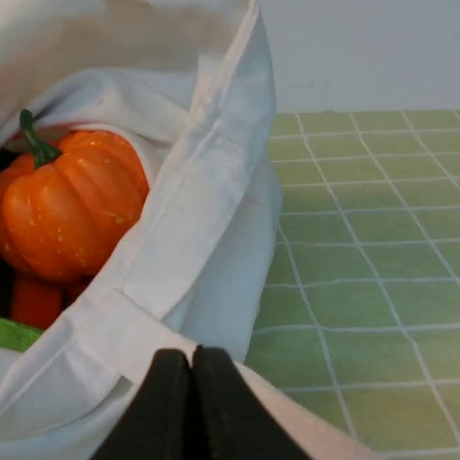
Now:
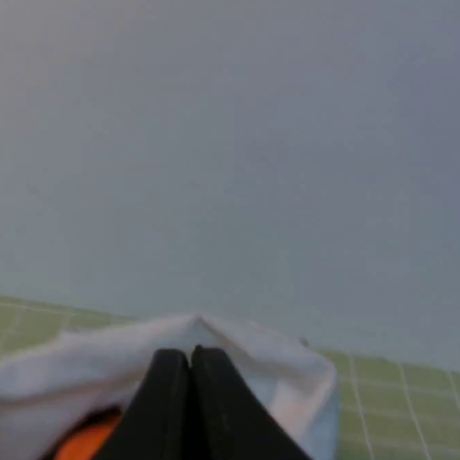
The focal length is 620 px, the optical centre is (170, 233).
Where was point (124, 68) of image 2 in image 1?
out of view
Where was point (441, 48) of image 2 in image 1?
out of view
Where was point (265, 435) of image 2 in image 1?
on the gripper
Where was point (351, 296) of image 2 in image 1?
[291, 38]
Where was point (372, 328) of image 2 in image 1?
[318, 75]
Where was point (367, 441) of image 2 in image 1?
[326, 185]
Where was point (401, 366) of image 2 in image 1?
[353, 118]
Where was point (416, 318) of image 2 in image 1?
[364, 53]
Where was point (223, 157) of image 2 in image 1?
out of view
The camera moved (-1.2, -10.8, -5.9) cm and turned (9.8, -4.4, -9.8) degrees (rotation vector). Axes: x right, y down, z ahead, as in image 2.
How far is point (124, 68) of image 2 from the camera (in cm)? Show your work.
Same point in image 1: out of view, so can't triangulate
Depth: about 50.4 cm
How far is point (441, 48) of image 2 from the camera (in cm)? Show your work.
Same point in image 1: out of view, so can't triangulate
Depth: about 46.9 cm
